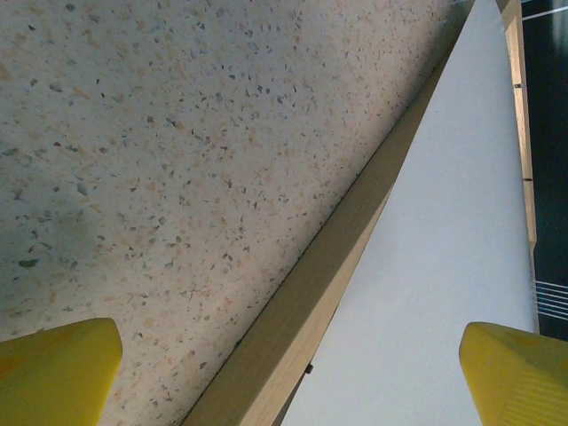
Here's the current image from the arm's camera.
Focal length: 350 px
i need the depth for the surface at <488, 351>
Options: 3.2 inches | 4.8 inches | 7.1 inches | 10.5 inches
3.2 inches
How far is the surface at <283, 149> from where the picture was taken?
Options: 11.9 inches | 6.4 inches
6.4 inches
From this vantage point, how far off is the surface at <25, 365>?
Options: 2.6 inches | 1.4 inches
2.6 inches
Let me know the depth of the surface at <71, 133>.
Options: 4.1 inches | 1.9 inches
4.1 inches
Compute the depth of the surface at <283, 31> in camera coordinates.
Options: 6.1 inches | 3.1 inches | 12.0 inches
6.1 inches
